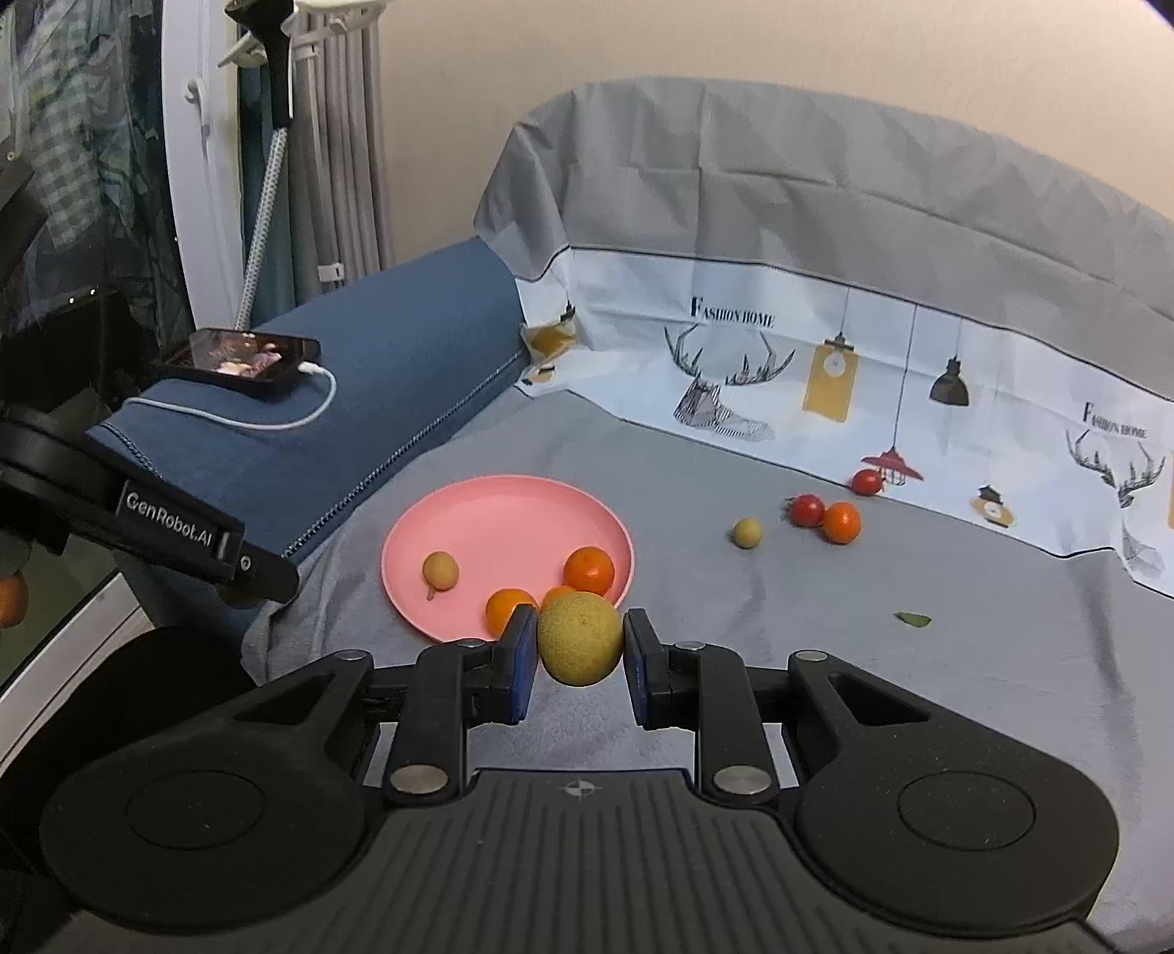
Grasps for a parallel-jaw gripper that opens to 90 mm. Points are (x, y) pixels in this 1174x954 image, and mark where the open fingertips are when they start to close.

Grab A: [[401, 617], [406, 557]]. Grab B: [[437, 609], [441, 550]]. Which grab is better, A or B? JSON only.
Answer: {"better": "B", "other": "misses"}

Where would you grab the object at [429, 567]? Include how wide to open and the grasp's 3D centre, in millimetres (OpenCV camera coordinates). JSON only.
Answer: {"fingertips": [[412, 583], [470, 572]], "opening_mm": 47, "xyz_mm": [-109, 66, 413]}

